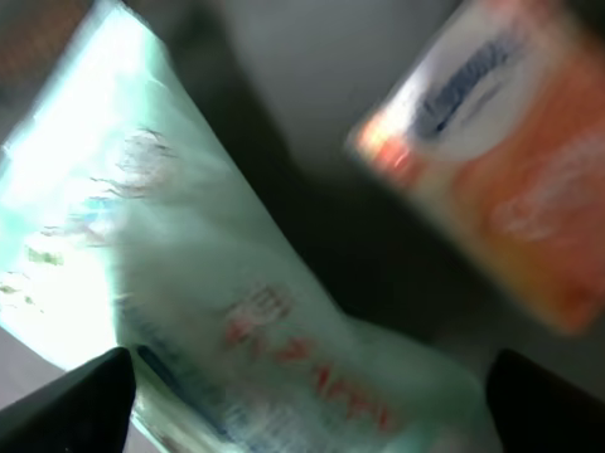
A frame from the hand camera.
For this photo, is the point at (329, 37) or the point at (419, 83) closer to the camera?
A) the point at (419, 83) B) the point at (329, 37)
A

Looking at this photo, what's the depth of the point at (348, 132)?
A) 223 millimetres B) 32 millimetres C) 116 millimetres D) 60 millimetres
C

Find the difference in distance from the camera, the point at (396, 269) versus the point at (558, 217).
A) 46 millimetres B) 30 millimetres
B

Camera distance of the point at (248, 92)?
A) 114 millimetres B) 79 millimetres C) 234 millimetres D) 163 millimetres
A

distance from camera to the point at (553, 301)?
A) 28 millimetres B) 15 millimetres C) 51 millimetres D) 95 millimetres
D

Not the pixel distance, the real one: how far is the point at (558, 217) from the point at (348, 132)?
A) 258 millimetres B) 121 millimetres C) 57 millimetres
C

